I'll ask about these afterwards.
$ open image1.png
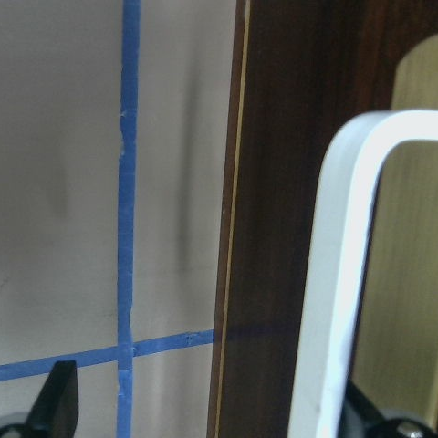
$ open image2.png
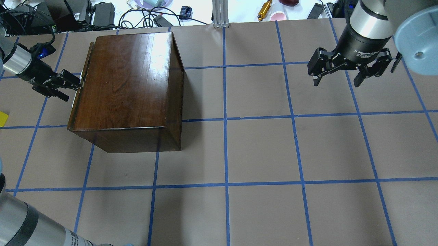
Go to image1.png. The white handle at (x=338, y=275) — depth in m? I'd estimate 0.129 meters.
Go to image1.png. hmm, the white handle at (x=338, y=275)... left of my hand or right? The white handle at (x=338, y=275)? right.
